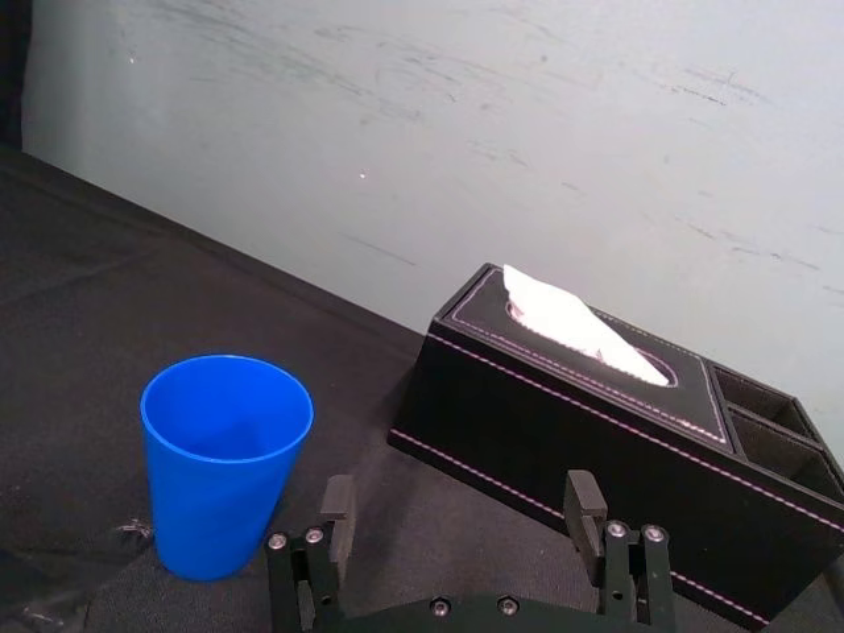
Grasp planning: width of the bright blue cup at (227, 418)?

About 5.4 centimetres

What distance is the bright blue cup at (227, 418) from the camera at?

About 23.7 centimetres

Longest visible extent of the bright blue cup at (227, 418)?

About 9.2 centimetres

